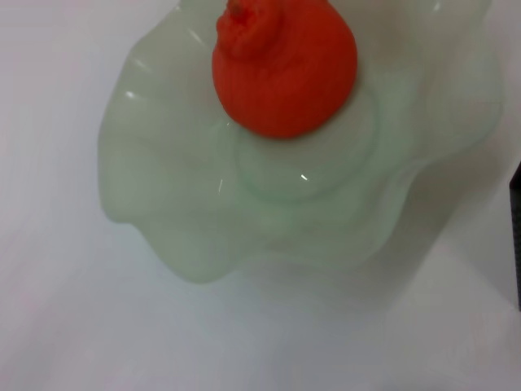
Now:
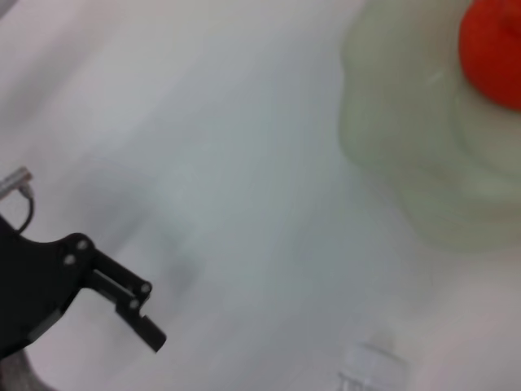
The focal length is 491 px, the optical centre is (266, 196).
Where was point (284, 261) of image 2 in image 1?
[96, 360]
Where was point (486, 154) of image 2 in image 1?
[270, 186]
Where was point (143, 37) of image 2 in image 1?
out of view
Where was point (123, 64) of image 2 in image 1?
out of view
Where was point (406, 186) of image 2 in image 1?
[204, 238]
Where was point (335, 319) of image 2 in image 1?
out of view
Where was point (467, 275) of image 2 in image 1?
[272, 314]
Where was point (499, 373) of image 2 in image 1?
out of view
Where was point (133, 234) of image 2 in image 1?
out of view
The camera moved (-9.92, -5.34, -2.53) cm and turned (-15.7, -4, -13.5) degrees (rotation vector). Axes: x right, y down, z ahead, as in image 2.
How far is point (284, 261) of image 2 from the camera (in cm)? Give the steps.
Same point in image 1: (96, 360)
Lens distortion: small
With the camera's turn undone = (96, 360) rotated by (15.7, 4, 13.5) degrees = (123, 182)
Disparity in x = 123 - 284 = -161 px
Pixels from centre = 123 - 266 = -143 px
Depth = (focal length * move right - pixels from centre * move ahead) / disparity = (491 * (-9.92) - (-143) * (-2.53)) / (-161) = (-4870.72 - 361.79) / (-161) = -5232.51 / (-161) = 32.5 cm
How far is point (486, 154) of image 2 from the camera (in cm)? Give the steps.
Same point in image 1: (270, 186)
Lens distortion: small
With the camera's turn undone = (270, 186) rotated by (15.7, 4, 13.5) degrees = (324, 54)
Disparity in x = 324 - 486 = -162 px
Pixels from centre = 324 - 266 = 58 px
Depth = (focal length * move right - pixels from centre * move ahead) / disparity = (491 * (-9.92) - 58 * (-2.53)) / (-162) = (-4870.72 - (-146.74)) / (-162) = -4723.98 / (-162) = 29.2 cm
